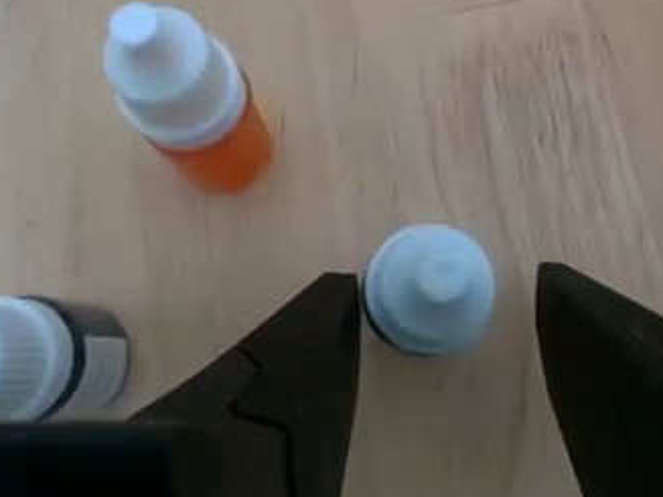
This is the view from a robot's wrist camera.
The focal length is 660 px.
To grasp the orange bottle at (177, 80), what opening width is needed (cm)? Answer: About 1.7cm.
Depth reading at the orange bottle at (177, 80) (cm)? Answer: About 8.6cm.
